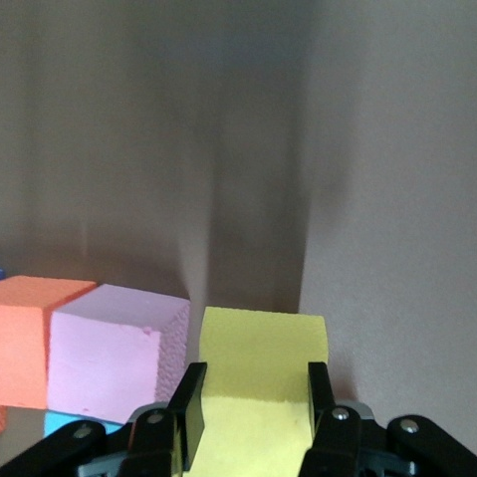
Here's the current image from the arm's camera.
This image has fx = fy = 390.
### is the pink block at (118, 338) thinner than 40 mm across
No

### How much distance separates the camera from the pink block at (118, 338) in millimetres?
213 mm

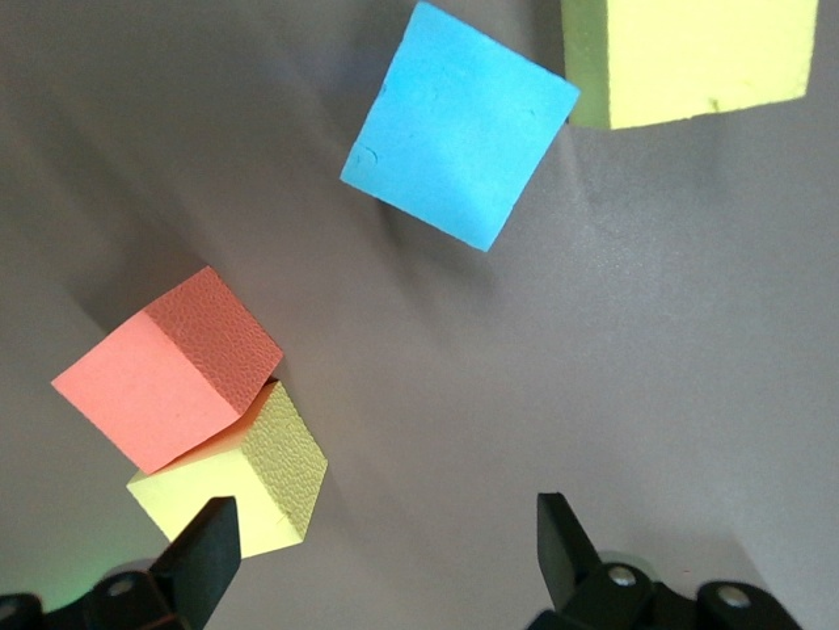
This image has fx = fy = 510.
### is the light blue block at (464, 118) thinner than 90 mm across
Yes

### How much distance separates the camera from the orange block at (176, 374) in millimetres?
208 mm

